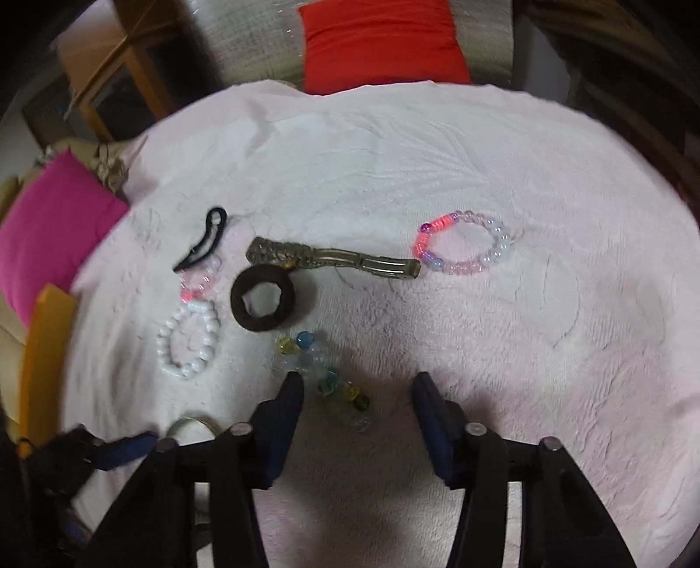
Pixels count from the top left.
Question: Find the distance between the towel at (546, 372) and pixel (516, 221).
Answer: 102 mm

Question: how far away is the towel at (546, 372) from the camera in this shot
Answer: 109 mm

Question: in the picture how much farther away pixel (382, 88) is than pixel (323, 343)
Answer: 212 mm

